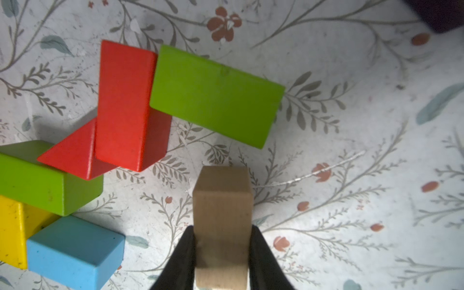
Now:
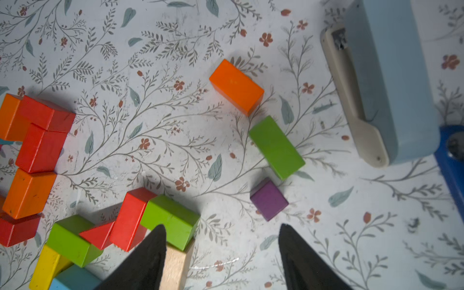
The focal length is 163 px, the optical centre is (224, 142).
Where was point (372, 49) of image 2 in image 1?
out of view
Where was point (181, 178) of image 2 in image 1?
[220, 11]
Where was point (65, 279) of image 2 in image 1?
[51, 239]
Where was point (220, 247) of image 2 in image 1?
[322, 138]
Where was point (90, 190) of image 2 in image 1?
[44, 92]
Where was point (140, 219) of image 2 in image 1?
[150, 95]
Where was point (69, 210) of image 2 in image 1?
[25, 137]
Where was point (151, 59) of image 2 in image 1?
out of view
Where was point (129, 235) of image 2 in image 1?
[135, 138]
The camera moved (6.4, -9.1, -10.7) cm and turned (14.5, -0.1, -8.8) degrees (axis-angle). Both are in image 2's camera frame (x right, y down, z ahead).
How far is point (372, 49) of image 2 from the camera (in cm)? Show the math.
In image 1: out of view, so can't triangulate
Estimated depth ≈ 13.9 cm
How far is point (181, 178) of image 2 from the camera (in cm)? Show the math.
In image 1: (220, 11)
Lens distortion: small, but non-square pixels can throw off triangulation
Estimated depth ≈ 21.7 cm
